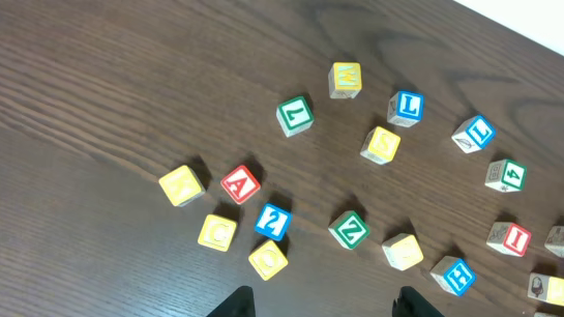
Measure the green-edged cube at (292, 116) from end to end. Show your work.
Physical span ≈ 3.5 cm
Opposite edges: (279, 123), (309, 108)
Span in the image = √((309 − 279)² + (123 − 108)²) = 34 px
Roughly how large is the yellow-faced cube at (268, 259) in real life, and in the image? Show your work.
Physical span ≈ 2.9 cm
Opposite edges: (256, 269), (280, 251)
Span in the image = √((280 − 256)² + (269 − 251)²) = 30 px
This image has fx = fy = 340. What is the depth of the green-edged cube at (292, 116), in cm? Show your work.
Depth = focal length × physical span / span in the image = 340 × 3.5 / 34 = 35.0 cm
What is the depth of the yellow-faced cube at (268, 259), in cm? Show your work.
Depth = focal length × physical span / span in the image = 340 × 2.9 / 30 = 32.9 cm
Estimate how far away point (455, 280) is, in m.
0.370
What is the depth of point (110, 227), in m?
0.339
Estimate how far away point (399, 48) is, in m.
0.415
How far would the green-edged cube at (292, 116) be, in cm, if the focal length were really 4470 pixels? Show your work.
Depth = focal length × physical span / span in the image = 4470 × 3.5 / 34 = 460.1 cm
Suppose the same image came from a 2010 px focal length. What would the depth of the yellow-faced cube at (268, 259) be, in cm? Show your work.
Depth = focal length × physical span / span in the image = 2010 × 2.9 / 30 = 194.3 cm
